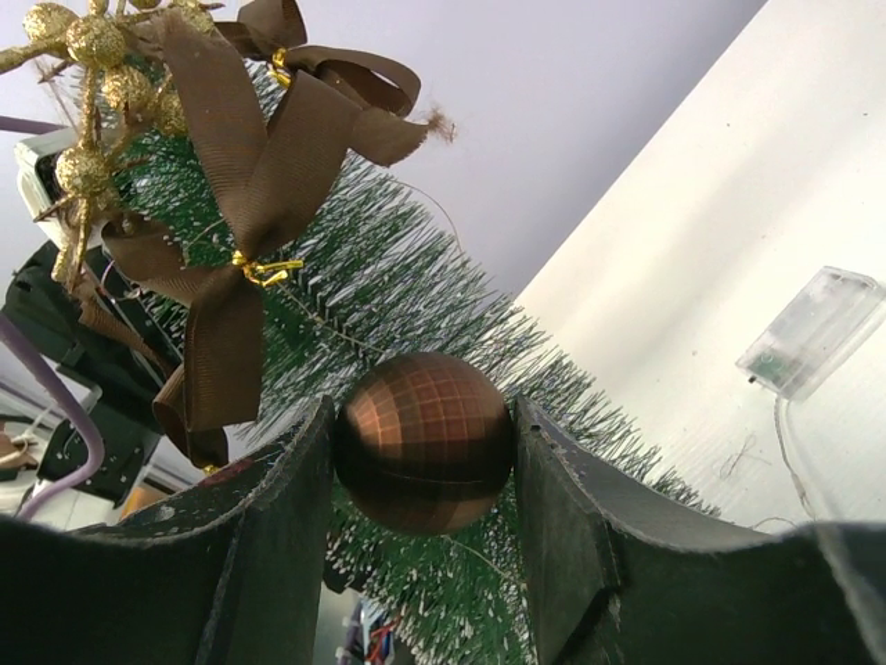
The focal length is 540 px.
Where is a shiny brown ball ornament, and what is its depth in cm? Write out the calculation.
Pixel: (422, 446)
Endpoints: (383, 525), (465, 362)
Size in pixels = √((465 - 383)² + (525 - 362)²) = 182 px
True size ≈ 4.4 cm
Distance = focal length · true size / size in pixels = 540 · 4.4 / 182 = 13.1 cm
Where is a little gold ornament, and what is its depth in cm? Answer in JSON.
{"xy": [97, 45], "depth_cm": 14.1}
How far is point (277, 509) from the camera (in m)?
0.08
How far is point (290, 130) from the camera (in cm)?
13.6
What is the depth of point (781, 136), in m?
0.44
